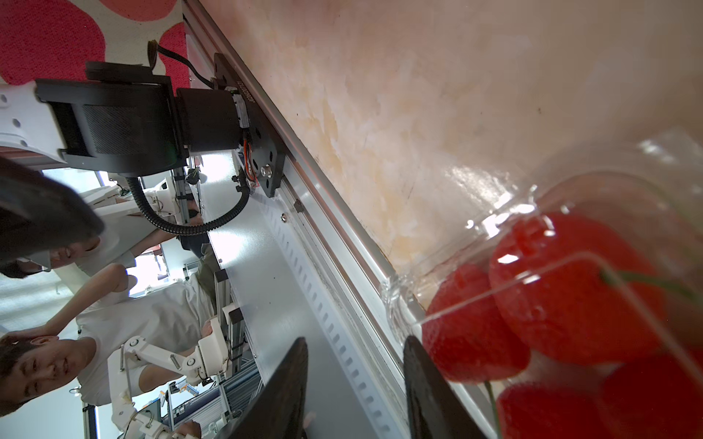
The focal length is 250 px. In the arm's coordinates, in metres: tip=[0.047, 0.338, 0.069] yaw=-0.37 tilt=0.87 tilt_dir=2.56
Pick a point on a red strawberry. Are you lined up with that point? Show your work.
Red strawberry: pixel (472, 345)
Going straight down, the gripper lands at: (437, 293)
Gap right in the image ~ 0.033 m
Gap up in the image ~ 0.013 m (as if seen from straight overhead; perspective puts the point's pixel below the landing spot)
Image right, in the arm's axes = (cos(yaw), sin(yaw)) = (cos(-0.37), sin(-0.37)) = (0.932, -0.362)
Image up, in the arm's axes = (-sin(yaw), cos(yaw)) = (0.362, 0.932)
Move = gap right * image right + gap up * image up = 0.033 * (0.932, -0.362) + 0.013 * (0.362, 0.932) = (0.035, 0.000) m
Target = tip + move = (0.047, 0.338) + (0.035, 0.000) = (0.082, 0.338) m
Length of the move = sqrt(0.035**2 + 0.000**2) = 0.035 m
Lined up (within 0.02 m)? 0.035 >= 0.02, so no
